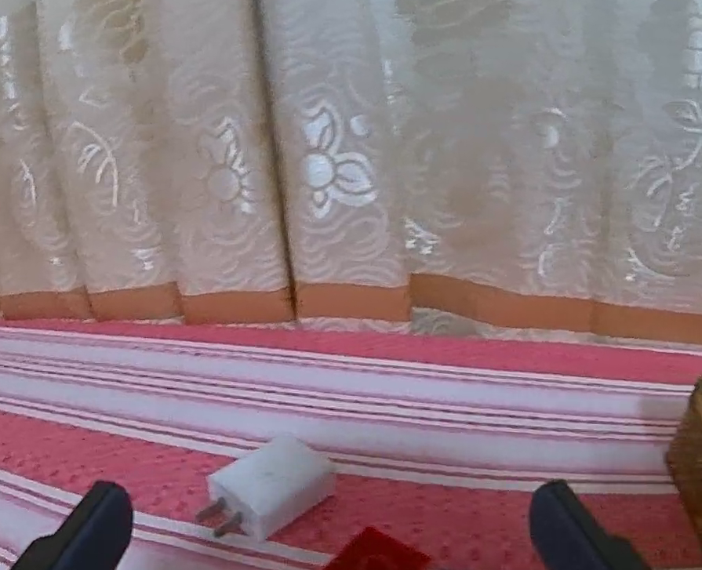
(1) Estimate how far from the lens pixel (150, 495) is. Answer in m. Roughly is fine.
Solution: 0.20 metres
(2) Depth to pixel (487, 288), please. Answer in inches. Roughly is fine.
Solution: 15 inches
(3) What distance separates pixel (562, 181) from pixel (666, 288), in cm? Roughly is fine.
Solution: 14 centimetres
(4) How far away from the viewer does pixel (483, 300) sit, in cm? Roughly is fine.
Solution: 37 centimetres
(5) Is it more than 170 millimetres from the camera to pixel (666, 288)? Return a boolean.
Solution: true
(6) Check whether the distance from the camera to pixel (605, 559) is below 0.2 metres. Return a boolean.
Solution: true
